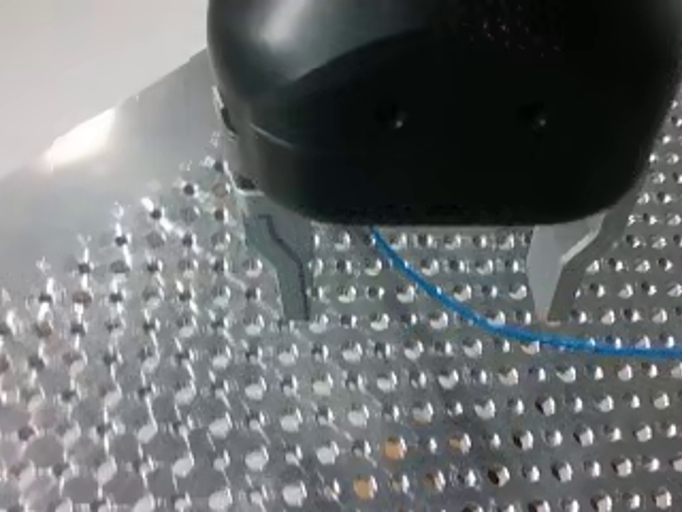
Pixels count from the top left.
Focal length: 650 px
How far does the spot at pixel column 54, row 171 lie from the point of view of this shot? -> 12.4 inches from the camera.
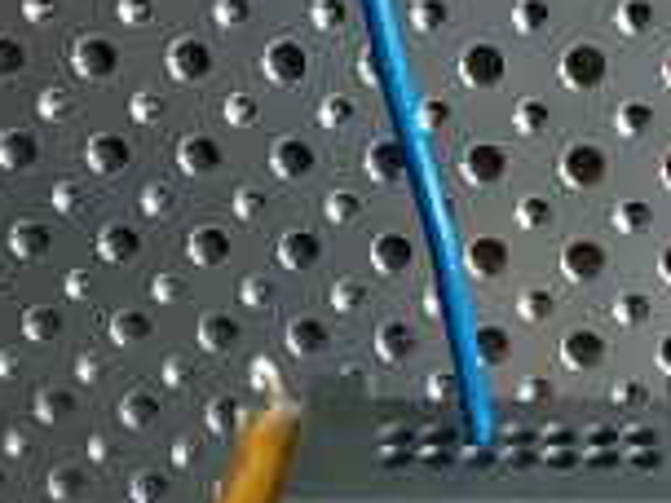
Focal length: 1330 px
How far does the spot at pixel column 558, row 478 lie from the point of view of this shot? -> 4.4 inches from the camera.
